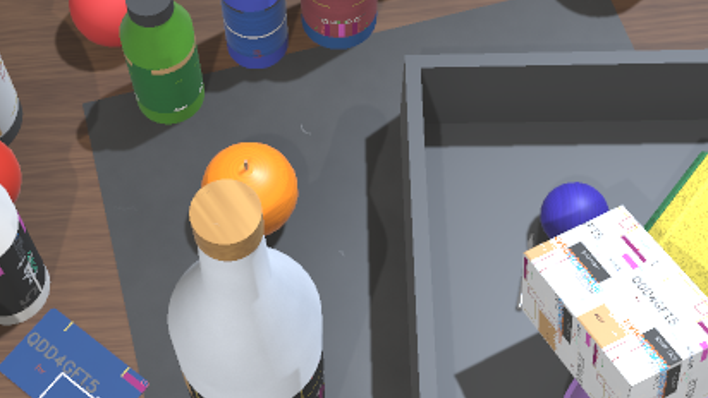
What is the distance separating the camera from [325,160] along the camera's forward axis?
86.7 centimetres

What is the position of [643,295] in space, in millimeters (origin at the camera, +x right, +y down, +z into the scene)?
(154, 52, 692)

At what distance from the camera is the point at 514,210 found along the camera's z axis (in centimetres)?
84.8

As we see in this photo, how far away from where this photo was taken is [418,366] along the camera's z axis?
2.374ft

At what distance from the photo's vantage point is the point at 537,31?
0.916 meters

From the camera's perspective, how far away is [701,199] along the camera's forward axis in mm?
771

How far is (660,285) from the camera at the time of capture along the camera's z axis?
69.6cm

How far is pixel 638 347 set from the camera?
0.673 metres

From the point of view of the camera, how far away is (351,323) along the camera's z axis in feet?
2.668
